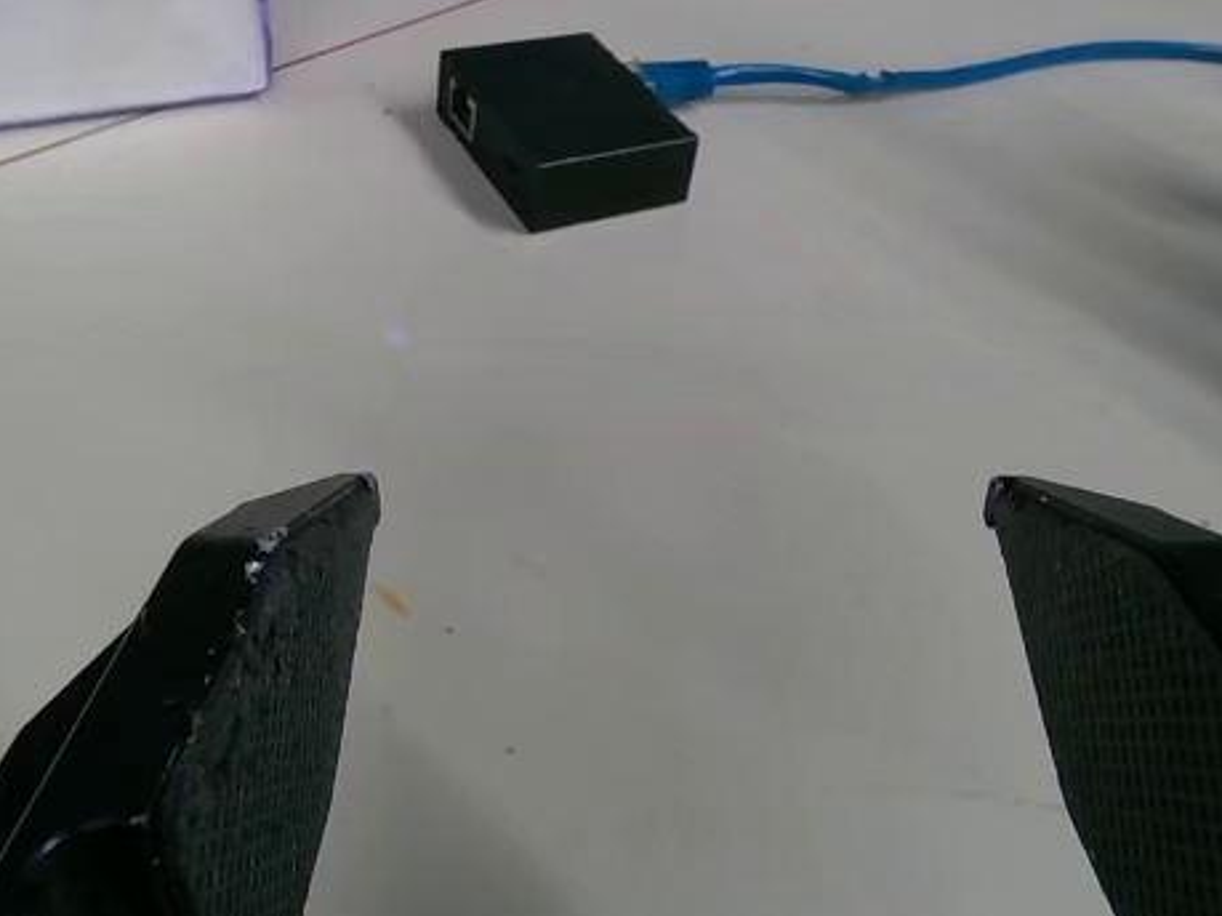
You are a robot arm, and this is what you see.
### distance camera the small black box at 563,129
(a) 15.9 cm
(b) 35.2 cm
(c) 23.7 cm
c

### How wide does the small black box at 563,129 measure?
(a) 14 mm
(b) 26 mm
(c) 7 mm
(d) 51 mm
d

